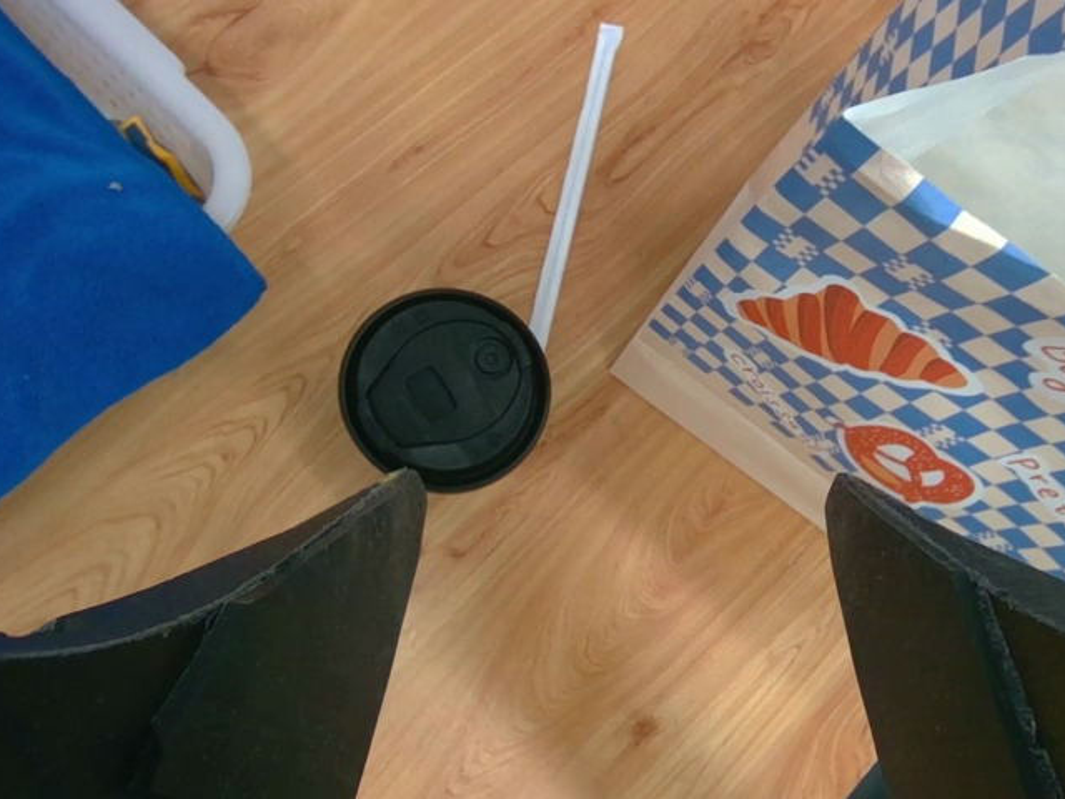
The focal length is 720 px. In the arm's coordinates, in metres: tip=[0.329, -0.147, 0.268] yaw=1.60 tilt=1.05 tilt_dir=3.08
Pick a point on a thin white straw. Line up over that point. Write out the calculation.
Thin white straw: at (611, 34)
Where the gripper would land: (554, 515)
Gap right in the image ~ 0.027 m
Gap up in the image ~ 0.296 m
Image right, in the arm's axes = (cos(yaw), sin(yaw)) = (cos(1.60), sin(1.60)) = (-0.029, 1.000)
Image up, in the arm's axes = (-sin(yaw), cos(yaw)) = (-1.000, -0.029)
Move = gap right * image right + gap up * image up = 0.027 * (-0.029, 1.000) + 0.296 * (-1.000, -0.029) = (-0.297, 0.018) m
New position = tip + move = (0.329, -0.147) + (-0.297, 0.018) = (0.032, -0.129) m
Distance to move = sqrt((-0.297)**2 + 0.018**2) = 0.298 m
Lined up already (within 0.02 m)? 0.298 >= 0.02, so no
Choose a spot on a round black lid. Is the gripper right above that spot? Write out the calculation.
Round black lid: at (443, 382)
Where the gripper would land: (554, 515)
Gap right in the image ~ -0.053 m
Gap up in the image ~ 0.052 m
Image right, in the arm's axes = (cos(yaw), sin(yaw)) = (cos(1.60), sin(1.60)) = (-0.029, 1.000)
Image up, in the arm's axes = (-sin(yaw), cos(yaw)) = (-1.000, -0.029)
Move = gap right * image right + gap up * image up = -0.053 * (-0.029, 1.000) + 0.052 * (-1.000, -0.029) = (-0.050, -0.055) m
New position = tip + move = (0.329, -0.147) + (-0.050, -0.055) = (0.279, -0.202) m
Distance to move = sqrt((-0.050)**2 + (-0.055)**2) = 0.074 m
Lined up (within 0.02 m)? 0.074 >= 0.02, so no
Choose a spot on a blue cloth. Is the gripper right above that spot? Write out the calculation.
Blue cloth: at (85, 282)
Where the gripper would land: (554, 515)
Gap right in the image ~ -0.181 m
Gap up in the image ~ 0.080 m
Image right, in the arm's axes = (cos(yaw), sin(yaw)) = (cos(1.60), sin(1.60)) = (-0.029, 1.000)
Image up, in the arm's axes = (-sin(yaw), cos(yaw)) = (-1.000, -0.029)
Move = gap right * image right + gap up * image up = -0.181 * (-0.029, 1.000) + 0.080 * (-1.000, -0.029) = (-0.075, -0.183) m
New position = tip + move = (0.329, -0.147) + (-0.075, -0.183) = (0.254, -0.330) m
Distance to move = sqrt((-0.075)**2 + (-0.183)**2) = 0.198 m
Lined up (within 0.02 m)? 0.198 >= 0.02, so no
